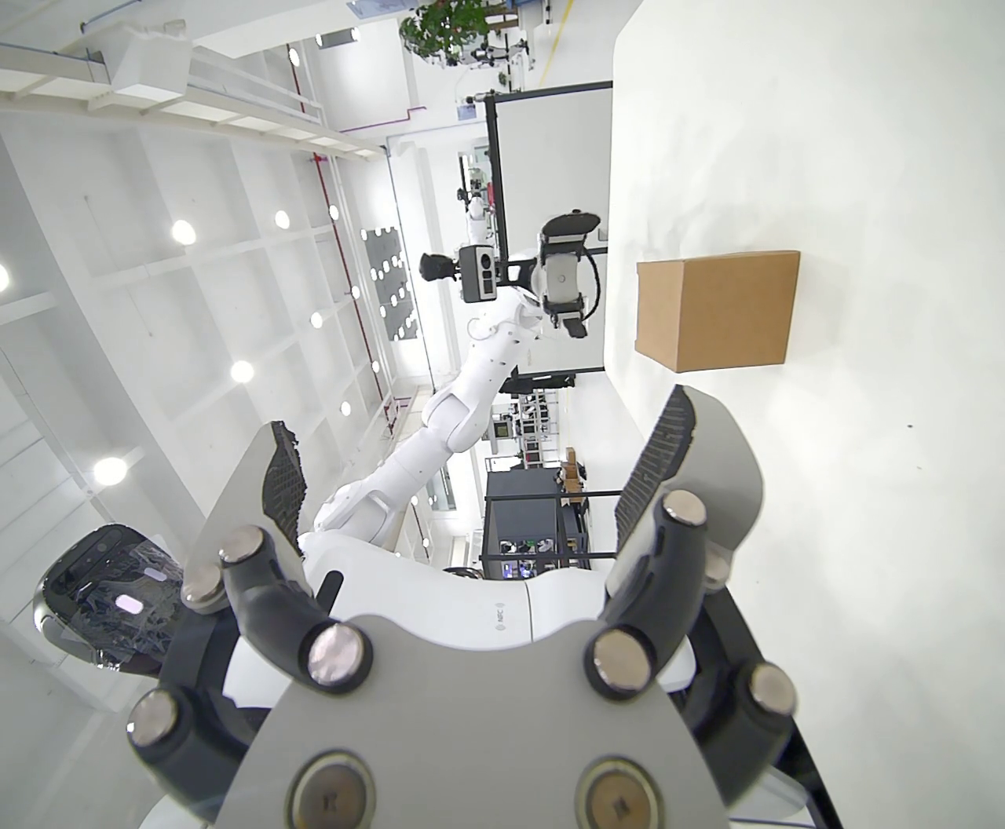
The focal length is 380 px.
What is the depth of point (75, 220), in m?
2.760
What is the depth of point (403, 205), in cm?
652.1
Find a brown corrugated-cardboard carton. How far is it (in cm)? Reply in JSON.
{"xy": [710, 312], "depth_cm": 26.4}
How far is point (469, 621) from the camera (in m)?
0.472
